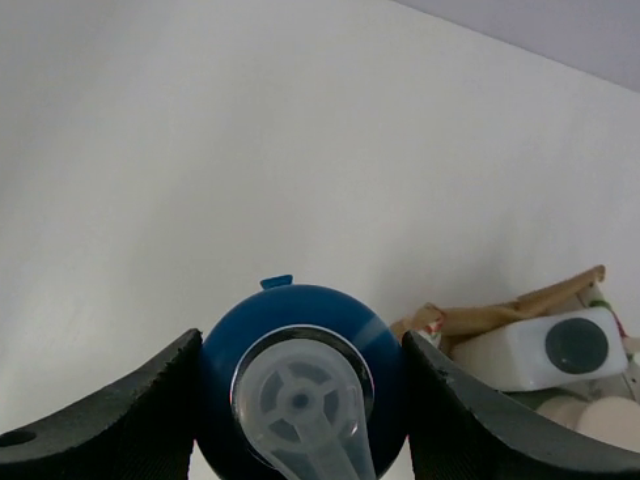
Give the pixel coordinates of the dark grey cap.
(551, 347)
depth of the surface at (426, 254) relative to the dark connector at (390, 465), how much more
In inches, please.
I don't see the dark connector anywhere in the frame.
